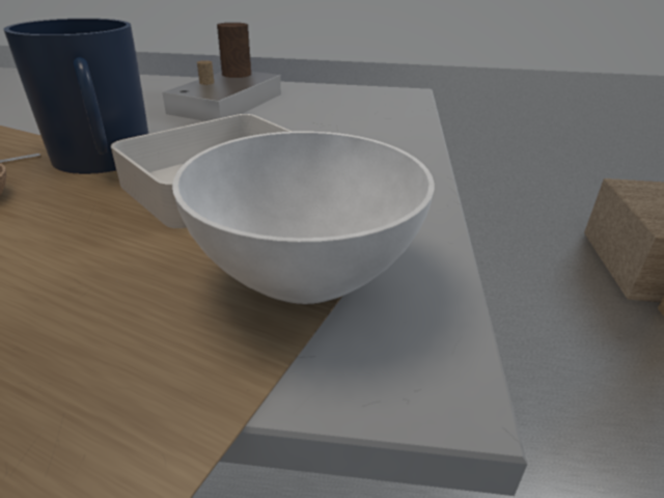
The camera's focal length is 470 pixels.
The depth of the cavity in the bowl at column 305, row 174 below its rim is 2.7 inches.
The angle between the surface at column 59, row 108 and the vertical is 2°.
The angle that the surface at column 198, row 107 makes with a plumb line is 0°.
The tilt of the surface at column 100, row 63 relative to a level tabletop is 89°.
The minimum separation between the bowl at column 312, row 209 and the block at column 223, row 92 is 9.9 inches.
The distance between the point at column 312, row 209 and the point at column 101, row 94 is 8.6 inches.
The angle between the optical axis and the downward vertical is 57°.
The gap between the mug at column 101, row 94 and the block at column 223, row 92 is 3.5 inches.
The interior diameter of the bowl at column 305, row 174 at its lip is 5.5 inches.
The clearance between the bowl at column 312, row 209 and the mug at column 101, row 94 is 5.4 inches.
